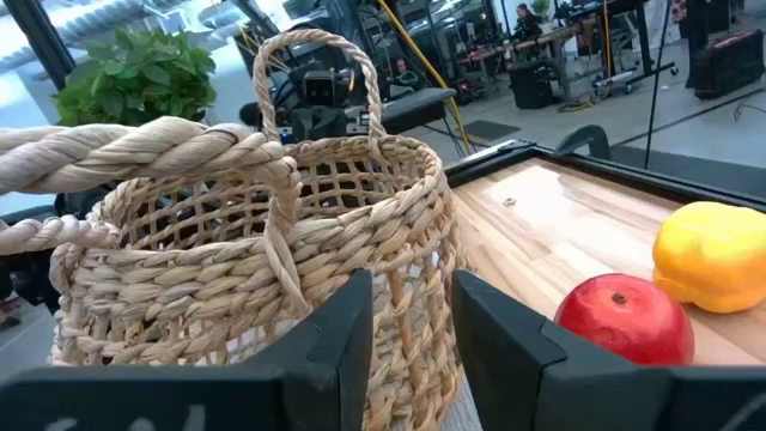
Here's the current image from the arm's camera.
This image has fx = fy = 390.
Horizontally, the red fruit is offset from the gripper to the right.
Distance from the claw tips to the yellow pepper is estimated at two hundred seventy-eight millimetres.
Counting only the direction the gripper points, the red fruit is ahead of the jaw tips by one hundred one millimetres.
